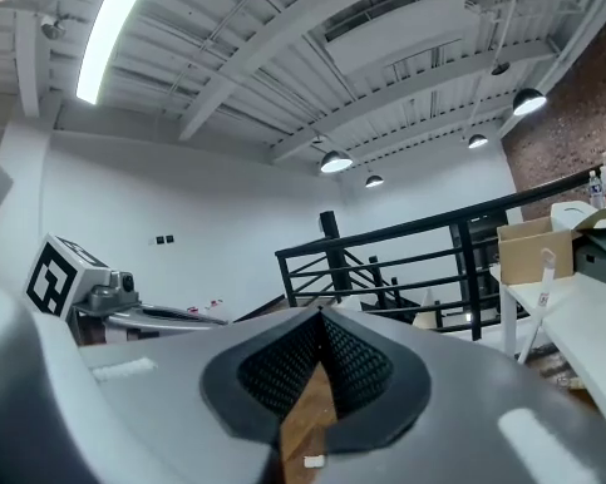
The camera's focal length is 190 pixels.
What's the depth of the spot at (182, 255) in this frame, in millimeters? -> About 2247 millimeters
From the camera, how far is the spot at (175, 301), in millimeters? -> About 2088 millimeters
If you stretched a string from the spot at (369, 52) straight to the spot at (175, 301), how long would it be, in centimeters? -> About 346.8 centimeters
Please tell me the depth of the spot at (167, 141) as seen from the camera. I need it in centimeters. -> About 205.4 centimeters
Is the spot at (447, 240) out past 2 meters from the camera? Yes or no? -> Yes
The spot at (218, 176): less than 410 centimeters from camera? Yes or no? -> Yes
